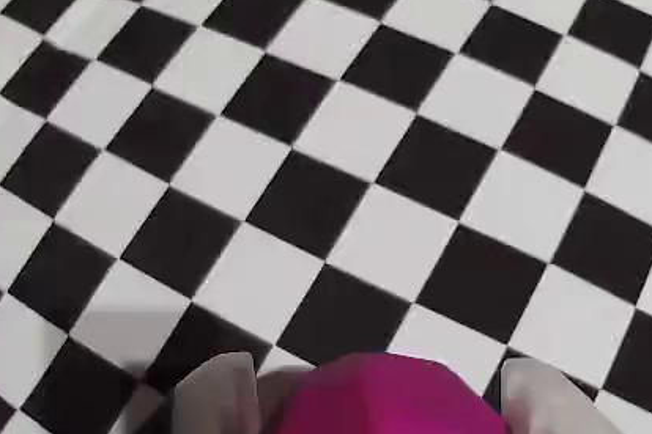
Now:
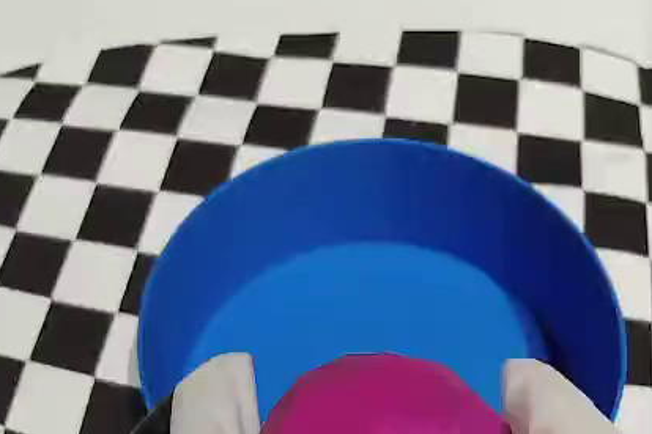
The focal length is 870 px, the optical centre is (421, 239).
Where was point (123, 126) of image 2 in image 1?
out of view
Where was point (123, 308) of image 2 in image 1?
out of view
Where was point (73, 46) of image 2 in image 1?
out of view
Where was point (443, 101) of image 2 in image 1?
out of view
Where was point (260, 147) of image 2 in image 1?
out of view
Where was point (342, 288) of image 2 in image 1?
out of view
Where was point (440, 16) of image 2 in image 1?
out of view
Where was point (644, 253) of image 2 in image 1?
out of view
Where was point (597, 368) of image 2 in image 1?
out of view
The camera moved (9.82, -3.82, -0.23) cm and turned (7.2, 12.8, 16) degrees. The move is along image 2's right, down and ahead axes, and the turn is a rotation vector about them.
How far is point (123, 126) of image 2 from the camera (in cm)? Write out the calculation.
Match in image 1: out of view, so can't triangulate
Estimated depth ~ 25.1 cm
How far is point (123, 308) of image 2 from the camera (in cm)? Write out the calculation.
Match in image 1: out of view, so can't triangulate
Estimated depth ~ 21.5 cm
